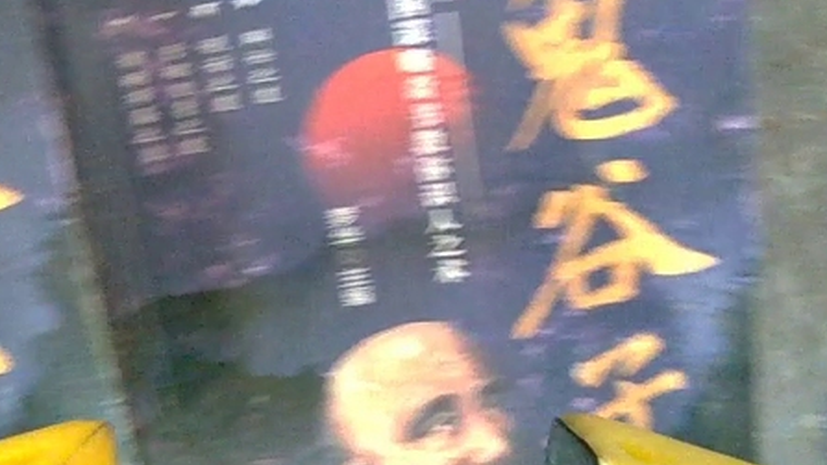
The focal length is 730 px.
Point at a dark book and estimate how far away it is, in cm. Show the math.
Location: (413, 132)
Endpoints: (110, 302), (755, 210)
Apparent span = √((755 − 110)² + (302 − 210)²) = 652 px
Actual span ≈ 14.8 cm
Distance = focal length × actual span ÷ apparent span = 730 × 14.8 ÷ 652 = 16.6 cm
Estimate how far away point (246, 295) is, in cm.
14.8
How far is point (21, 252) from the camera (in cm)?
13.3
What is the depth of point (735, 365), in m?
0.179
